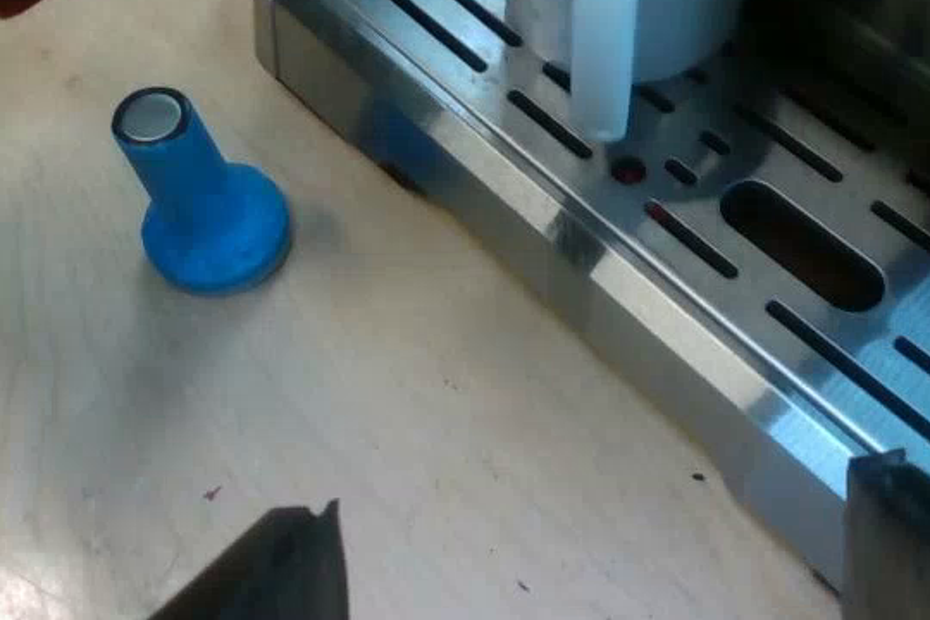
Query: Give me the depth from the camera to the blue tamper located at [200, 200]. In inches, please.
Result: Roughly 14 inches from the viewpoint.
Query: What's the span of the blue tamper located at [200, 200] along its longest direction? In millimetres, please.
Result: close to 72 millimetres
